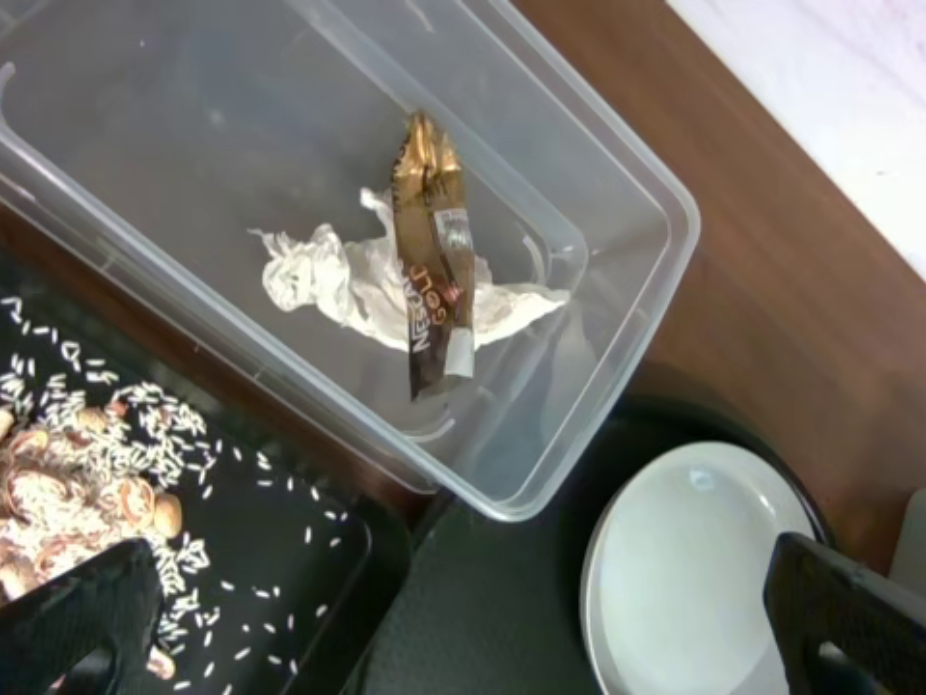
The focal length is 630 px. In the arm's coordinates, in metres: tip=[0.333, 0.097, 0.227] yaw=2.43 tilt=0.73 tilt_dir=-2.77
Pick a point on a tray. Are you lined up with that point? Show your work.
Tray: at (305, 547)
Where the gripper would land, going straight down: (280, 491)
Offset right in the picture ≈ 0.014 m
Offset up in the picture ≈ -0.027 m
Picture right, in the arm's axes = (cos(yaw), sin(yaw)) = (cos(2.43), sin(2.43)) = (-0.757, 0.653)
Picture up, in the arm's axes = (-sin(yaw), cos(yaw)) = (-0.653, -0.757)
Move = offset right · picture right + offset up · picture up = 0.014 · (-0.757, 0.653) + (-0.027) · (-0.653, -0.757) = (0.007, 0.030) m
Target = tip + move = (0.333, 0.097) + (0.007, 0.030) = (0.340, 0.127) m
Distance to move = √(0.007² + 0.030²) = 0.031 m
Lined up (within 0.02 m)? 0.031 ≥ 0.02, so no
